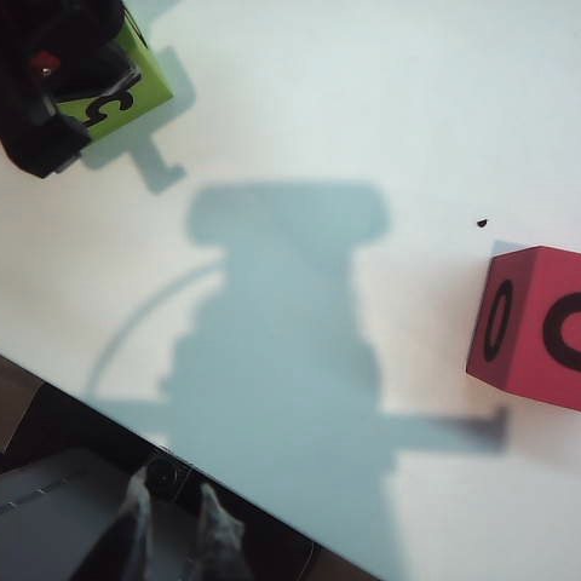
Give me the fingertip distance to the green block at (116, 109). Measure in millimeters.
191 mm
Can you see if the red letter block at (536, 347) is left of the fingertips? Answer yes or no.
no
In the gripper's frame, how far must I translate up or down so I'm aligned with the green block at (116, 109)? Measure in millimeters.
22 mm up
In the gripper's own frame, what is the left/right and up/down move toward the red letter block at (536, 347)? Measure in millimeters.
110 mm right / 30 mm down
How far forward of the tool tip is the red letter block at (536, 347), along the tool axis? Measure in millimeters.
85 mm
